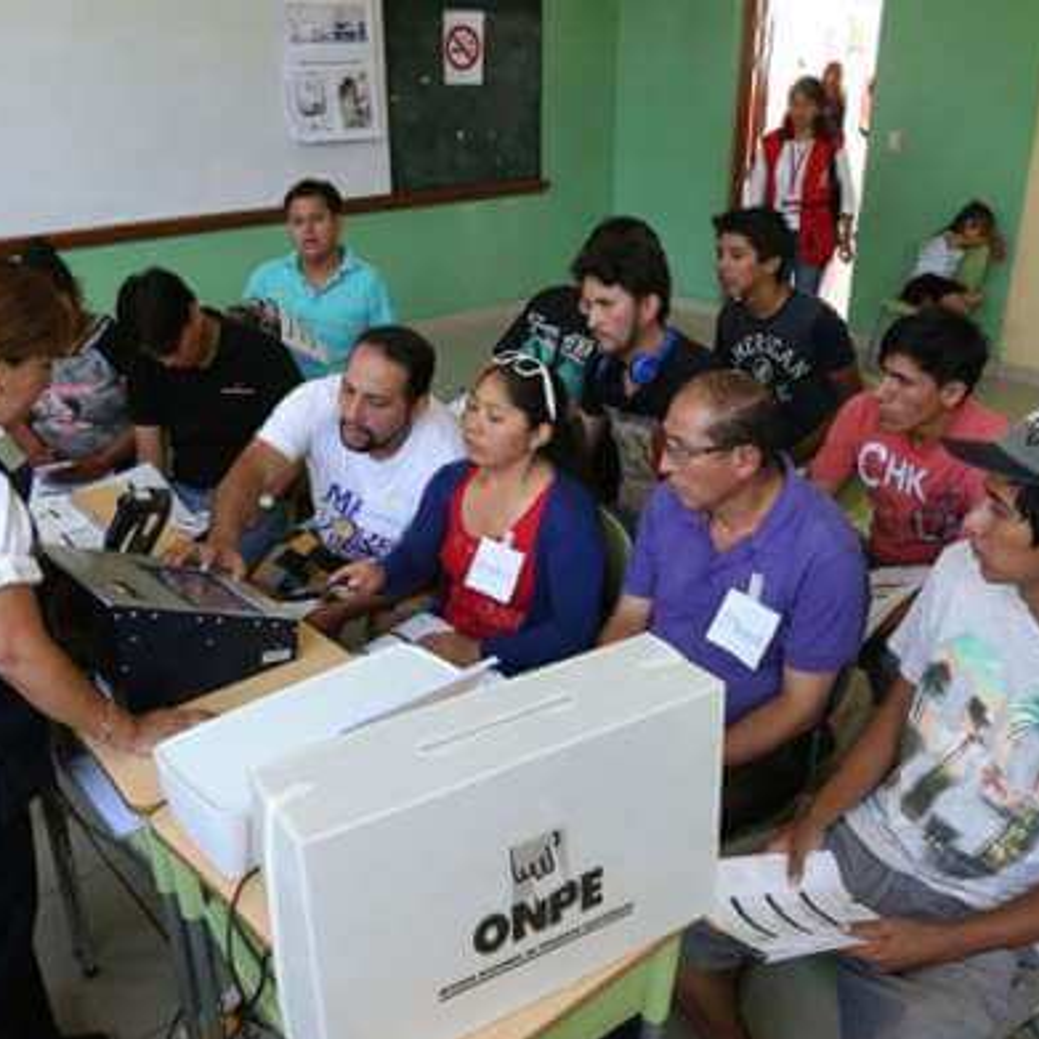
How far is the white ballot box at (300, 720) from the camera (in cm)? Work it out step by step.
Edge pixels: (188, 839), (410, 643)
True size ≈ 34.2 cm
Size in the image = √((410 - 188)² + (839 - 643)²) = 296 px
Focal length ≈ 1060 px
Distance = focal length · true size / size in the image = 1060 · 34.2 / 296 = 122.5 cm
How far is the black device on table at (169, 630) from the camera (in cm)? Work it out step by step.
Edge pixels: (47, 614), (297, 644)
True size ≈ 37.1 cm
Size in the image = √((297 - 47)² + (644 - 614)²) = 252 px
Distance = focal length · true size / size in the image = 1060 · 37.1 / 252 = 156.1 cm
